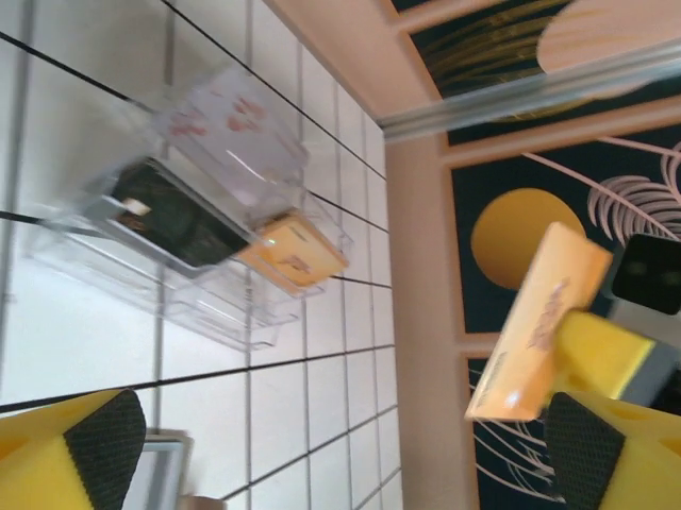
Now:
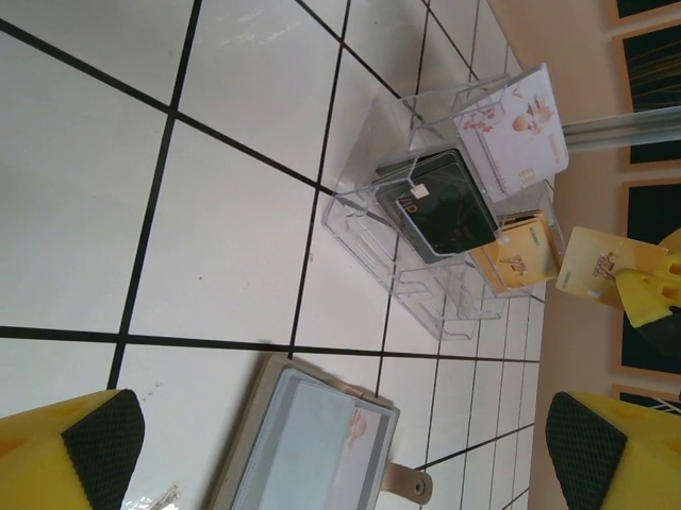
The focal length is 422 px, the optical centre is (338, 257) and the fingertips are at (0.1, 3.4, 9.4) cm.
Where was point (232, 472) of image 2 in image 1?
out of view
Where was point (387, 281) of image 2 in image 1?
[152, 304]
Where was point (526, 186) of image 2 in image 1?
[274, 185]
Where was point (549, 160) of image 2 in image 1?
[285, 156]
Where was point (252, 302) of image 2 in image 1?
out of view
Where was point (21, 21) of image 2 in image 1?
out of view
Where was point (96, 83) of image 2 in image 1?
out of view
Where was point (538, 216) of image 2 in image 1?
[294, 213]
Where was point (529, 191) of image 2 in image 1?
[279, 190]
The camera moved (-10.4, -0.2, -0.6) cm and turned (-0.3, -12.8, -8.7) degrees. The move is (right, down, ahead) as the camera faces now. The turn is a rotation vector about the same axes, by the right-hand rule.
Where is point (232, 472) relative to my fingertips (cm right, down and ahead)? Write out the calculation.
Match in image 1: out of view, so can't triangulate
Depth ≈ 20.9 cm
Right of the camera ≈ -5.3 cm
Down from the camera ≈ 10.8 cm
Offset = (right, down, depth) - fingertips = (-5.3, 10.8, 20.9) - (0.1, 3.4, 9.4) = (-5.4, 7.4, 11.5) cm
If I closed now, would that point be between the fingertips? no
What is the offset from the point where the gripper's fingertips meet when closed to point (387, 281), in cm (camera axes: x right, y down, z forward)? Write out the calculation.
Match in image 1: (152, 304)
Lens distortion: small
With the camera's turn undone = (152, 304) rotated by (0.3, 12.8, 8.7) degrees = (251, 279)
Parallax in x = 251 - 387 = -136 px
Pixels from centre = 251 - 338 = -87 px
Depth = (focal length · move right - pixels from centre · move ahead) / parallax = (422 · (-10.4) - (-87) · (-0.6)) / (-136) = (-4388.8 - 52.2) / (-136) = -4441 / (-136) = 32.7 cm
Right of the camera = (x - centre x) · depth / focal length = (387 - 338) · 32.7 / 422 = 3.8 cm
Down from the camera = (y - centre y) · depth / focal length = (281 - 257) · 32.7 / 422 = 1.9 cm
Offset = (right, down, depth) - fingertips = (3.8, 1.9, 32.7) - (0.1, 3.4, 9.4) = (3.7, -1.5, 23.3) cm
If I closed now, would that point be between the fingertips? no
